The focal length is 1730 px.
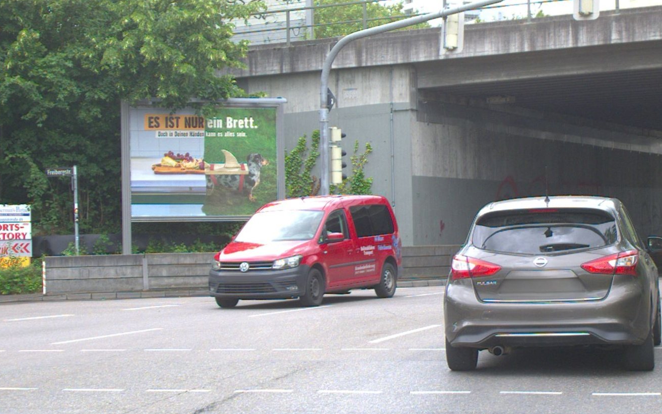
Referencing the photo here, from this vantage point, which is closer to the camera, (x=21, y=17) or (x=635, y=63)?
(x=21, y=17)

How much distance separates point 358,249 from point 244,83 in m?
11.8

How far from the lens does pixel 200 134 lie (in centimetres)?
4003

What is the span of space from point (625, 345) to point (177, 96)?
2587cm

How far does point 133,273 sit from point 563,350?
77.1 ft

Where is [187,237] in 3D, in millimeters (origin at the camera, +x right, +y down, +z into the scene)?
(-3372, 707, 40544)

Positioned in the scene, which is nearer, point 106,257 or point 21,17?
point 106,257

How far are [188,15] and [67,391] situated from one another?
85.5 feet

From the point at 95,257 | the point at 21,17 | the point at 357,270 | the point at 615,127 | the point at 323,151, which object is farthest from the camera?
the point at 615,127

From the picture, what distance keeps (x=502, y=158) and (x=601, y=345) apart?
34.9 m

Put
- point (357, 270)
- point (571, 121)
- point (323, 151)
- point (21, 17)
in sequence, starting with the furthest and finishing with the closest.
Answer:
1. point (571, 121)
2. point (323, 151)
3. point (21, 17)
4. point (357, 270)

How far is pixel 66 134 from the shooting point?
131 feet

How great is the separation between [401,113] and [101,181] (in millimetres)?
8332

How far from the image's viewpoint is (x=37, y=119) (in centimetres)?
4351

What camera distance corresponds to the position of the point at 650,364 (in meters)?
14.1

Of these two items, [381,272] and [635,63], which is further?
[635,63]

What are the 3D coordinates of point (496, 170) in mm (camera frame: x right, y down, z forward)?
(4600, -1006, 48031)

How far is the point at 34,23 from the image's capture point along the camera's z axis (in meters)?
39.4

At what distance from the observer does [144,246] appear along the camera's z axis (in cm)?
3950

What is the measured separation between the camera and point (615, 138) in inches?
2235

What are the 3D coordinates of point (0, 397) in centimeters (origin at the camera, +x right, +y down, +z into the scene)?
(-258, 148, 1345)

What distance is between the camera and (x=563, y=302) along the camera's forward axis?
45.7ft

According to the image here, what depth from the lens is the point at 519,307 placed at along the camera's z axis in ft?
45.8
